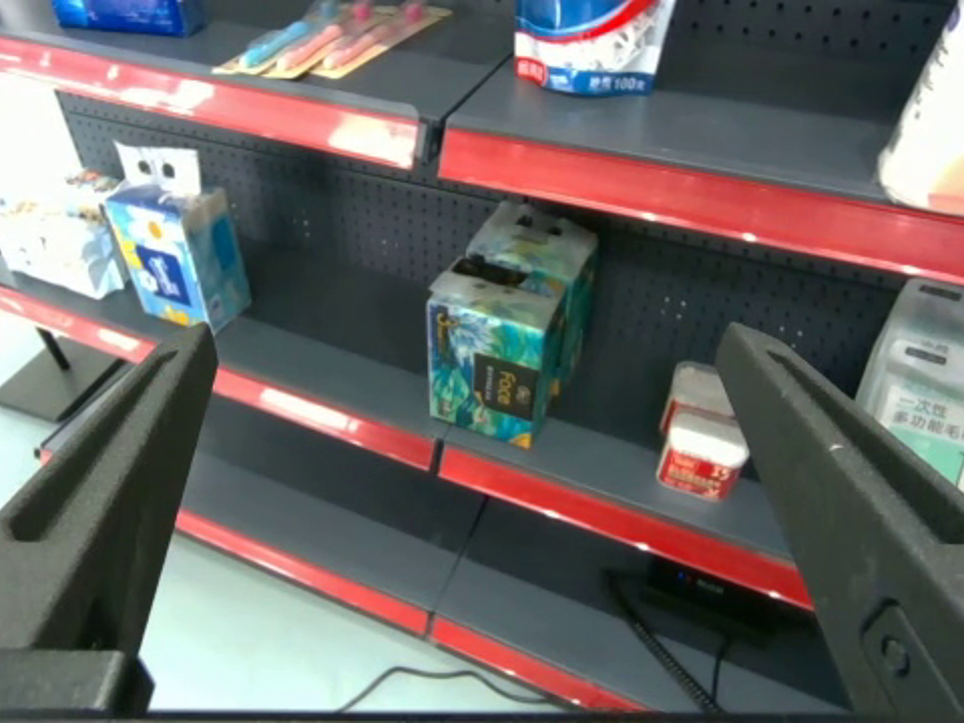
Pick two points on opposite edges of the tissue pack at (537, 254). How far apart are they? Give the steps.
Physical size ~ 19.3 cm
Edge pixels: (505, 201), (584, 331)
Apparent size = sqrt((584 - 505)**2 + (331 - 201)**2) = 152 px
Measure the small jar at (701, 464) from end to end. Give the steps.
Physical size ~ 8.7 cm
Edge pixels: (693, 492), (716, 417)
Apparent size = sqrt((716 - 693)**2 + (492 - 417)**2) = 78 px
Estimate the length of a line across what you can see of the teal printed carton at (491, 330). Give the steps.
Physical size ~ 19.6 cm
Edge pixels: (471, 427), (505, 270)
Apparent size = sqrt((505 - 471)**2 + (427 - 270)**2) = 161 px
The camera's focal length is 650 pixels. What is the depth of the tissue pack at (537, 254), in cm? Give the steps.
Distance = focal length * physical size / apparent size = 650 * 19.3 / 152 = 82.5 cm
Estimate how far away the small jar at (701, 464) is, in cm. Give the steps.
Distance = focal length * physical size / apparent size = 650 * 8.7 / 78 = 72.5 cm
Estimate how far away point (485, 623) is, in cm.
100.9
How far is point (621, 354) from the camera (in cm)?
89.2
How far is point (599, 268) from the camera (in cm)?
85.5
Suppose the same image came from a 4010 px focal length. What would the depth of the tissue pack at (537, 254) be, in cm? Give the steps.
Distance = focal length * physical size / apparent size = 4010 * 19.3 / 152 = 509.2 cm
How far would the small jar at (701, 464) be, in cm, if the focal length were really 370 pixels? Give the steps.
Distance = focal length * physical size / apparent size = 370 * 8.7 / 78 = 41.3 cm
